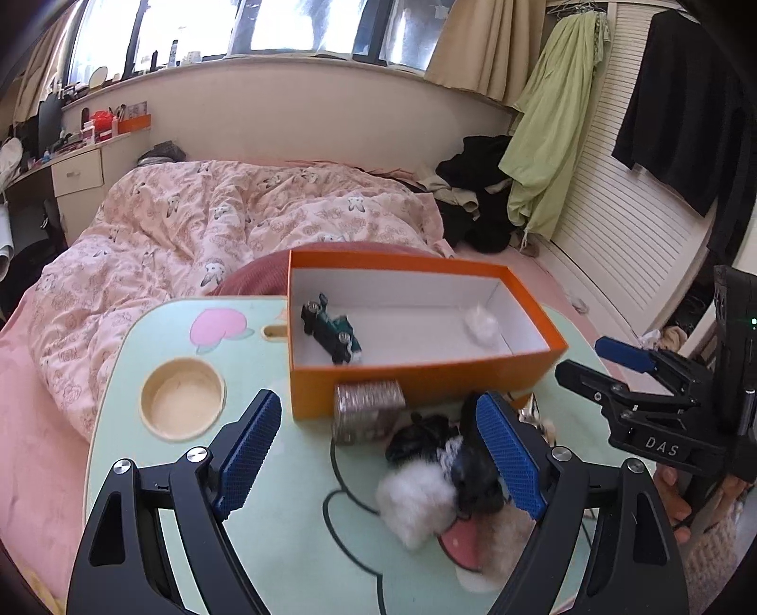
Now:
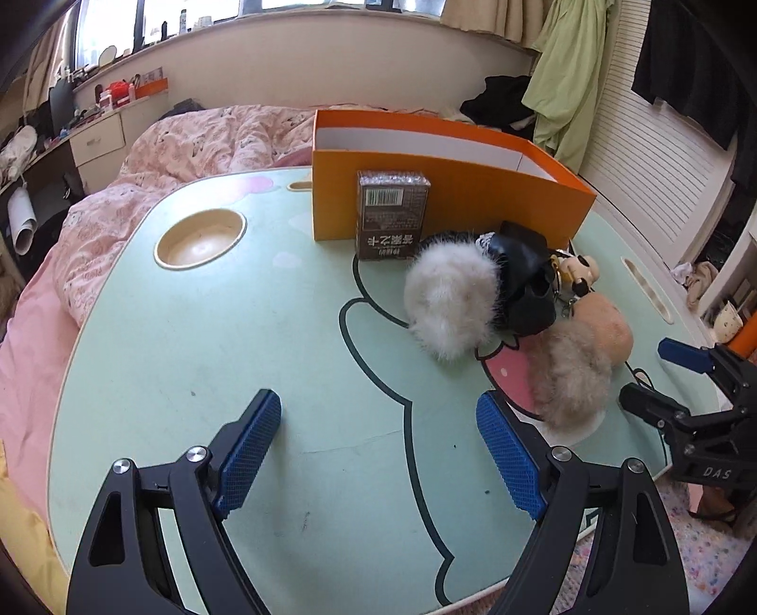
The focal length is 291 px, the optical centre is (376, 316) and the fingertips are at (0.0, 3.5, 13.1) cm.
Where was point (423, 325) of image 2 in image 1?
[392, 523]
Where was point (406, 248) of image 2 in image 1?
[379, 436]
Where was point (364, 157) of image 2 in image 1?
[342, 373]
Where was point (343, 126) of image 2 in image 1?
[319, 269]
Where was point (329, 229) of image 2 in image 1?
[307, 411]
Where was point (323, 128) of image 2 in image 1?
[299, 269]
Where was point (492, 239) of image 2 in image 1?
[457, 458]
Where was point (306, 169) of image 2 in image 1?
[280, 302]
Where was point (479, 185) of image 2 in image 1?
[451, 377]
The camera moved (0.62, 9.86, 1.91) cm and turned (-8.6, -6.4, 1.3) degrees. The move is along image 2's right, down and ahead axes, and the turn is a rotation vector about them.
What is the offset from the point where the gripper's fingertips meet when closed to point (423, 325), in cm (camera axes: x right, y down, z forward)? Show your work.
Same point in image 1: (392, 523)
Lens distortion: too large to triangulate
Estimated depth: about 13.8 cm
Right of the camera = (x - centre x) * depth / focal length = (423 - 376) * 13.8 / 291 = 2.2 cm
Down from the camera = (y - centre y) * depth / focal length = (325 - 316) * 13.8 / 291 = 0.4 cm
Offset = (right, down, depth) - fingertips = (2.2, 0.4, 13.8) - (0.0, 3.5, 13.1) = (2.2, -3.1, 0.7) cm
Between the fingers? no
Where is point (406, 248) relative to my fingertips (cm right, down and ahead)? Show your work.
Same point in image 1: (379, 436)
Lens distortion: small
Corrected for the turn = (379, 436) rotated by (8.6, 6.4, -1.3) degrees = (413, 388)
Parallax in y = 388 - 248 = 140 px
Pixels from centre = 388 - 316 = 72 px
Depth = (focal length * move down - pixels from centre * move ahead) / parallax = (291 * 9.86 - 72 * 1.91) / 140 = (2869.26 - 137.52) / 140 = 2731.74 / 140 = 19.5 cm
Right of the camera = (x - centre x) * depth / focal length = (406 - 376) * 19.5 / 291 = 2.0 cm
Down from the camera = (y - centre y) * depth / focal length = (248 - 316) * 19.5 / 291 = -4.6 cm
Offset = (right, down, depth) - fingertips = (2.0, -4.6, 19.5) - (0.0, 3.5, 13.1) = (2.0, -8.1, 6.4) cm
Between the fingers? no
